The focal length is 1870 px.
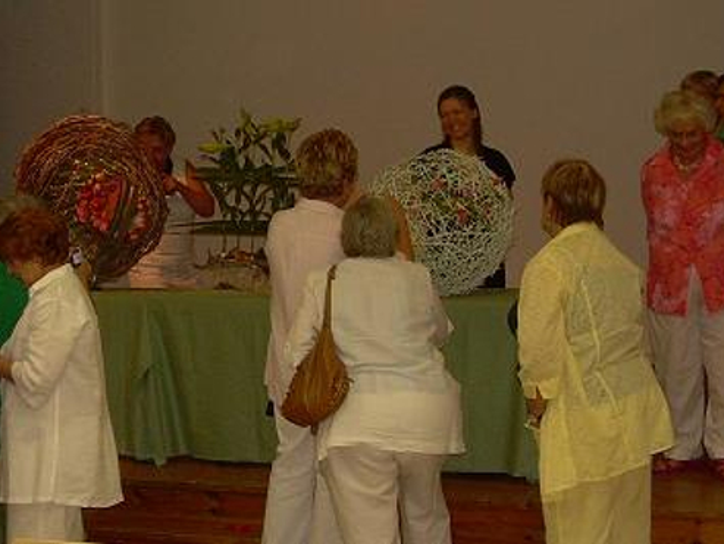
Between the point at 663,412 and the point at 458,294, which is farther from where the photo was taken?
the point at 458,294

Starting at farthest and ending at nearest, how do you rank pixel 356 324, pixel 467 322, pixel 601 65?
pixel 601 65
pixel 467 322
pixel 356 324

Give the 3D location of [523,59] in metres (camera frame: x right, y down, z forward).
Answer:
(0.84, -1.10, 9.74)

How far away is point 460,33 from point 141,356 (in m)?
3.80

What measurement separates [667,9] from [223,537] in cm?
417

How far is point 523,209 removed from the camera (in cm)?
976

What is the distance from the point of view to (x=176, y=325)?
6680 mm

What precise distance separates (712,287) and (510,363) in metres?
0.76

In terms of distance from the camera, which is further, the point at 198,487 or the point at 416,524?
the point at 198,487

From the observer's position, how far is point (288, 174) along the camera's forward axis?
694 cm

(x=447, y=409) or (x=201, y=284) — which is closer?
(x=447, y=409)

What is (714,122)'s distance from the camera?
6.48m

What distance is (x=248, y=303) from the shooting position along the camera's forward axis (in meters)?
6.58

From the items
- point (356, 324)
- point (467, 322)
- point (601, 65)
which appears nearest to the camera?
point (356, 324)

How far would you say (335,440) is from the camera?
4.99 m

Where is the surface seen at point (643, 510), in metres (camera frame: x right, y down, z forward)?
(0.78, 0.66, 5.16)

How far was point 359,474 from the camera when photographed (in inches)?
198

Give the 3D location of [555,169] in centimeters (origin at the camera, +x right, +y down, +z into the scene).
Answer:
(52, -27, 503)

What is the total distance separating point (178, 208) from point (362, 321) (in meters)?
2.61

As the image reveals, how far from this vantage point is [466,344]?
6336mm

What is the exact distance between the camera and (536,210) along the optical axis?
9730 mm

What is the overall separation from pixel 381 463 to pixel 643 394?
2.40ft

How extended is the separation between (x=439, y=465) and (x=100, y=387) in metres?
0.95
